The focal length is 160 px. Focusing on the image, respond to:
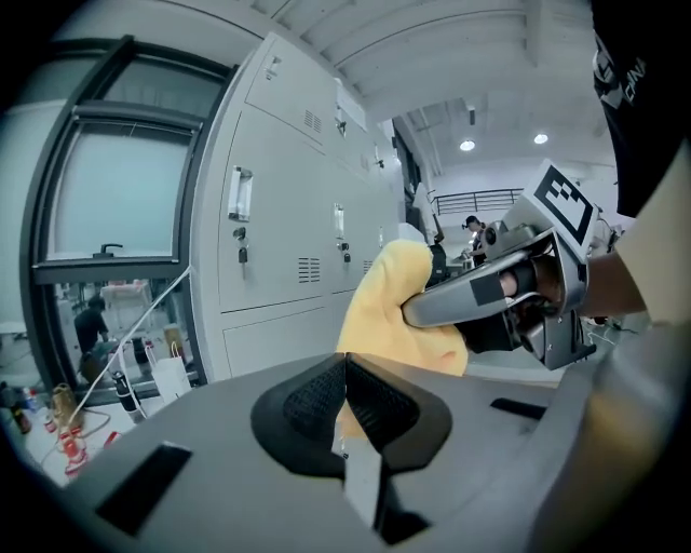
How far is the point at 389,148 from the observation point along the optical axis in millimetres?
871

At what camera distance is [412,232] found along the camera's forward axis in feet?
3.282

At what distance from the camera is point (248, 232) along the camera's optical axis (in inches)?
10.68

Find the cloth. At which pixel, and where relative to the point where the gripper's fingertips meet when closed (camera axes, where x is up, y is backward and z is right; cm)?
(394,304), offset (2.9, -1.8, 3.3)

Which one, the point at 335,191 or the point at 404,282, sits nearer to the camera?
the point at 404,282

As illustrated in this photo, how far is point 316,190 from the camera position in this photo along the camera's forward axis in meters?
0.407

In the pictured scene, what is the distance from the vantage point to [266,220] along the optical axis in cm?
29.8

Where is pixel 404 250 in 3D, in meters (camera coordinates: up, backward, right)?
(0.019, -0.126, 0.049)

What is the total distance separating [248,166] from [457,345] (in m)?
0.416

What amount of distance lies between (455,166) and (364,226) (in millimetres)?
7037

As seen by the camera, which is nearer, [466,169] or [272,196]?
[272,196]

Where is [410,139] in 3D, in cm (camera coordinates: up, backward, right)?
(387.9, -375.4, 194.2)

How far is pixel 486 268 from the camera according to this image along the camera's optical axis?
3.59 inches

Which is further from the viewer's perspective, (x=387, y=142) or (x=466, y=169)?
(x=466, y=169)

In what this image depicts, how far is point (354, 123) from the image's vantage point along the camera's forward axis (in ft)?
1.862

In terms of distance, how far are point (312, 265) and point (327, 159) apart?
33.5 cm

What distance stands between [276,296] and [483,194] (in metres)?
7.270

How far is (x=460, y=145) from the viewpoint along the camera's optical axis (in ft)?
12.691
